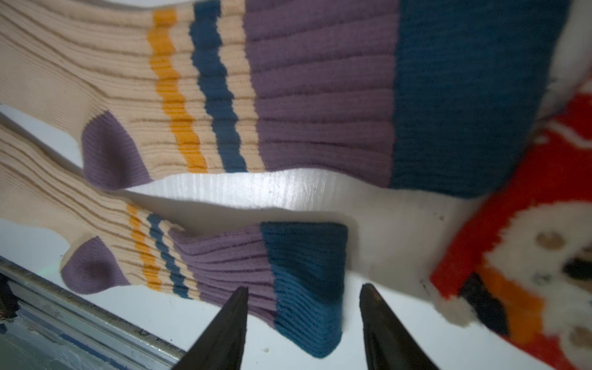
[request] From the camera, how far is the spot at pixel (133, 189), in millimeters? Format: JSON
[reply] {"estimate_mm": 126}
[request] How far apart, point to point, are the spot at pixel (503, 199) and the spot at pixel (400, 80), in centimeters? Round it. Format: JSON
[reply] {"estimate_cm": 5}
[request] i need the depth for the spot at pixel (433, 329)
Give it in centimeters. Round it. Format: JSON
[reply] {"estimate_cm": 10}
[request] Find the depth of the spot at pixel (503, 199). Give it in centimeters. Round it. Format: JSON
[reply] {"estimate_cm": 7}
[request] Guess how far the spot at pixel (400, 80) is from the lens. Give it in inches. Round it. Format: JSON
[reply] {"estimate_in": 3}
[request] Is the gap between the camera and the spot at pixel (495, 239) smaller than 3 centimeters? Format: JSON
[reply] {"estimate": false}
